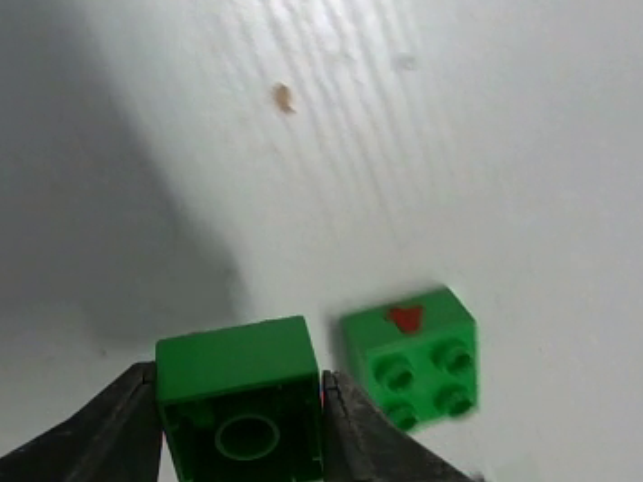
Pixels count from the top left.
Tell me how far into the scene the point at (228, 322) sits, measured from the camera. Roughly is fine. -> 19 cm
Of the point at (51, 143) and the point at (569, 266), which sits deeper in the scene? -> the point at (569, 266)
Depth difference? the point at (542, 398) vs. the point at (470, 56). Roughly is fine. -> 6 cm
